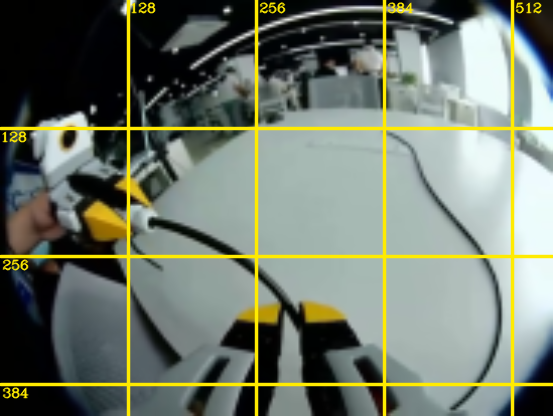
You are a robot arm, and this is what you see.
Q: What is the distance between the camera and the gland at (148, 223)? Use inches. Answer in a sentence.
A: The camera sees the gland at (148, 223) at a depth of 3.7 in.
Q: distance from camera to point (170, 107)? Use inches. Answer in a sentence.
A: By my estimate, point (170, 107) is 158.3 in from the camera.
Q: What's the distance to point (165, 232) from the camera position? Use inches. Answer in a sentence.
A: From the lens, point (165, 232) is about 14.7 in away.
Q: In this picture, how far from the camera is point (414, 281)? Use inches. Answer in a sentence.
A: Point (414, 281) is at a depth of 6.8 in.
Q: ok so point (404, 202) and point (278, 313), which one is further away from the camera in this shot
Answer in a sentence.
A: Given point (404, 202) and point (278, 313), the farther one from the lens is point (404, 202).
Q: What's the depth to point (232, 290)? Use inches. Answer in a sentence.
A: Point (232, 290) lies at roughly 9.0 in from the camera.
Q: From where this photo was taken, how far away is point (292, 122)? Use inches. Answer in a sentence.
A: The depth of point (292, 122) is 32.6 in.
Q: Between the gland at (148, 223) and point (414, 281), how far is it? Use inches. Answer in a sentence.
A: The vector from point (414, 281) to the gland at (148, 223) has a length of 10.7 in.
